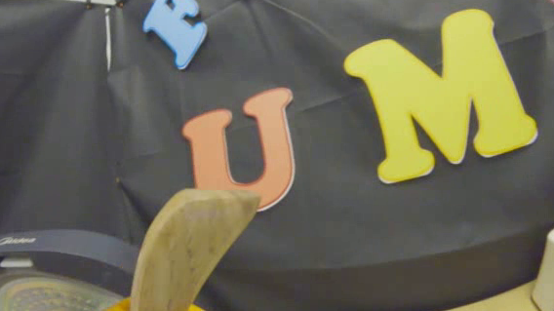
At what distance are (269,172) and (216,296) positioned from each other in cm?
44.4

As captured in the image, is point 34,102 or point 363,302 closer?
point 363,302

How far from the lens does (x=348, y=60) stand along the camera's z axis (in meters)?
0.693

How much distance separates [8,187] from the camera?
75.6cm

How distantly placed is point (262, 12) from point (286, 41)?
0.423 feet

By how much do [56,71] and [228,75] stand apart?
666 mm

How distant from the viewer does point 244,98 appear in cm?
83.4

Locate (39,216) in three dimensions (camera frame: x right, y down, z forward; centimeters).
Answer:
(-72.5, 21.6, 78.3)

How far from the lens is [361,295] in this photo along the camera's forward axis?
0.661 meters

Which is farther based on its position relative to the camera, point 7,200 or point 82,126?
point 82,126

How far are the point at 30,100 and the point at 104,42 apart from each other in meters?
0.443

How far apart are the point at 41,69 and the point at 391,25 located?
3.734 ft

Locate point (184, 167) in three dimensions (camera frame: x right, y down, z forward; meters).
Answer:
(-0.267, 0.037, 0.910)

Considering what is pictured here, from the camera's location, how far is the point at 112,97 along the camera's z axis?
108.8 centimetres

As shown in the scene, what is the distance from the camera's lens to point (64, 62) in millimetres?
961

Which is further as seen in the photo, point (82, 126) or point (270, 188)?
point (82, 126)

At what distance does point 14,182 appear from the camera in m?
0.776

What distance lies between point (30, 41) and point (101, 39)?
1.016 feet

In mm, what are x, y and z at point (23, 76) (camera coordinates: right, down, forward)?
(-853, -353, 847)

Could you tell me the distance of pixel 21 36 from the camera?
0.843 m

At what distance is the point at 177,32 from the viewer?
946 millimetres
